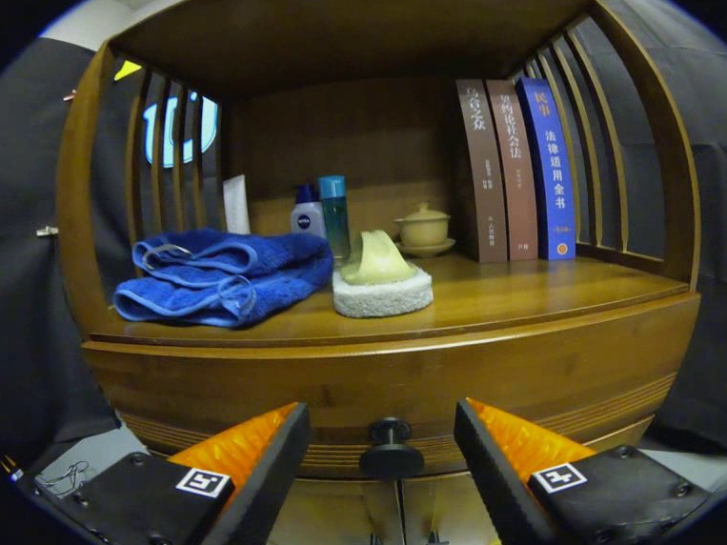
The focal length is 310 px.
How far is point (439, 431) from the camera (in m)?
0.174
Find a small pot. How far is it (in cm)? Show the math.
Location: (423, 227)
Edges: (398, 224), (448, 224)
Size in the image = 448 − 398 = 50 px
Actual size ≈ 6.8 cm
Distance = focal length × actual size ÷ size in the image = 310 × 6.8 ÷ 50 = 42.2 cm
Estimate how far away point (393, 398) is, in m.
0.171
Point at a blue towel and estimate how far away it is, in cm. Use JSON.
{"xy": [228, 276], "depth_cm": 22.6}
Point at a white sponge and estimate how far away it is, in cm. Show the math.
Location: (406, 295)
Edges: (334, 295), (431, 289)
Size in the image = √((431 − 334)² + (295 − 289)²) = 97 px
Actual size ≈ 6.8 cm
Distance = focal length × actual size ÷ size in the image = 310 × 6.8 ÷ 97 = 21.7 cm
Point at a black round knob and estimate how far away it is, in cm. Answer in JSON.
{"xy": [389, 432], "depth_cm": 16.2}
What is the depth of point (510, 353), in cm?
16.5
